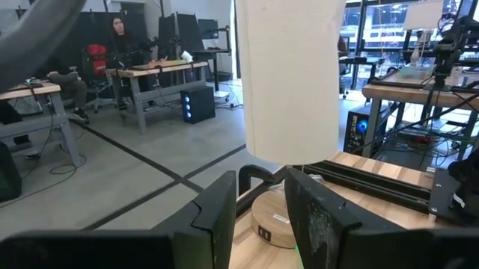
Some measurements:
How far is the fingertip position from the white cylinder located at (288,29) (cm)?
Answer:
About 25 centimetres
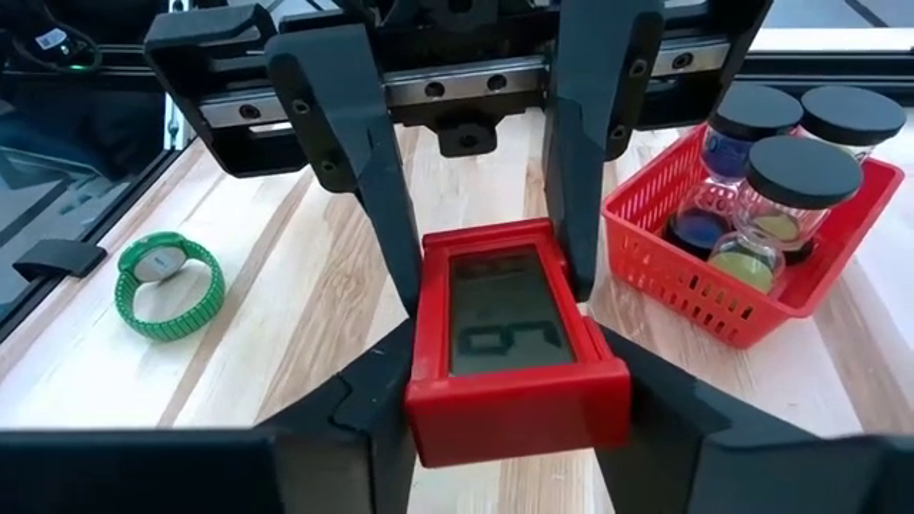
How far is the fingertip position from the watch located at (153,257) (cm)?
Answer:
About 28 centimetres
